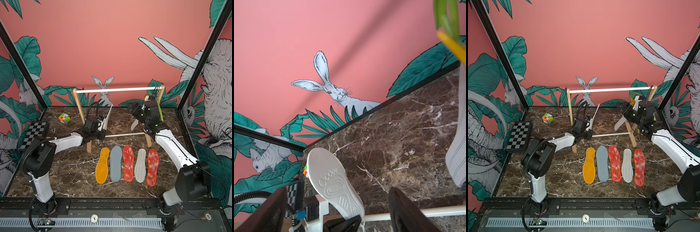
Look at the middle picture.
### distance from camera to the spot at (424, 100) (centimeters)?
Estimated at 39.2 cm.

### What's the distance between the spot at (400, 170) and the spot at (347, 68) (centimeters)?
Best guess: 31.3 cm.

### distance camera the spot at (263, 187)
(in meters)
The camera is 0.633 m from the spot at (263, 187).

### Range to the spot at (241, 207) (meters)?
That's 0.541 m.

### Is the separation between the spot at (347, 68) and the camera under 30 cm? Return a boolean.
False

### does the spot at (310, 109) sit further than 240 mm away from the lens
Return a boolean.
True

